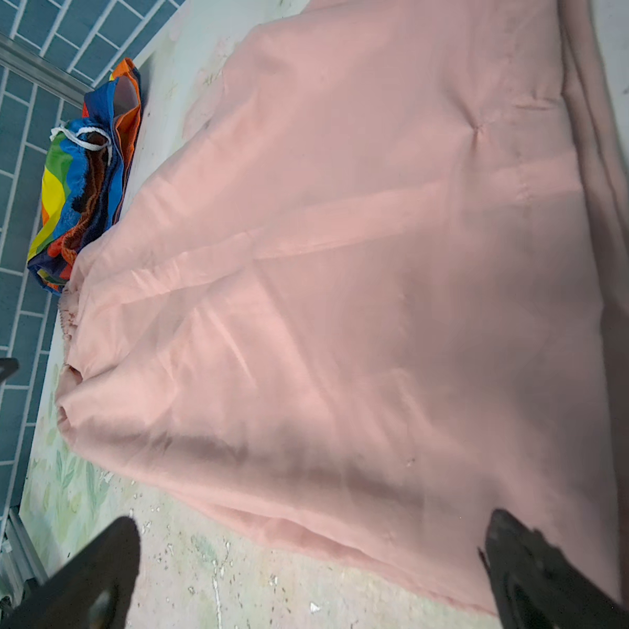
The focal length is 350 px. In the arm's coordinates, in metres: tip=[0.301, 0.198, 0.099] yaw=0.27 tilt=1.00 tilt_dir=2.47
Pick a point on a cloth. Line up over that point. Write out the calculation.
Cloth: at (367, 273)
Spot straight below the gripper: (415, 496)
Gap right in the image ~ -0.016 m
Gap up in the image ~ 0.096 m
Image right, in the arm's axes = (cos(yaw), sin(yaw)) = (cos(0.27), sin(0.27)) = (0.964, 0.267)
Image up, in the arm's axes = (-sin(yaw), cos(yaw)) = (-0.267, 0.964)
Move = gap right * image right + gap up * image up = -0.016 * (0.964, 0.267) + 0.096 * (-0.267, 0.964) = (-0.041, 0.088) m
New position = tip + move = (0.301, 0.198) + (-0.041, 0.088) = (0.260, 0.286) m
Distance to move = sqrt((-0.041)**2 + 0.088**2) = 0.097 m
Lined up already (within 0.02 m)? 0.097 >= 0.02, so no
